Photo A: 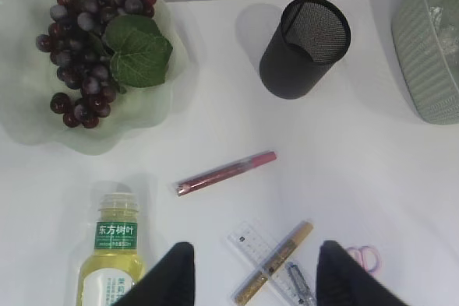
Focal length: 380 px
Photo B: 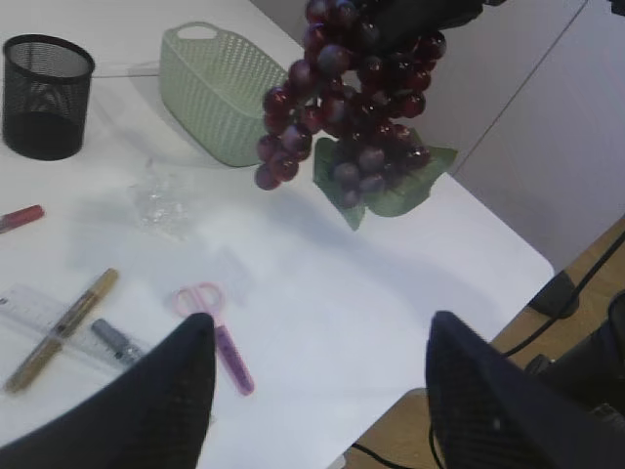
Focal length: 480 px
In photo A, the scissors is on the right.
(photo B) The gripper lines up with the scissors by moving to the left.
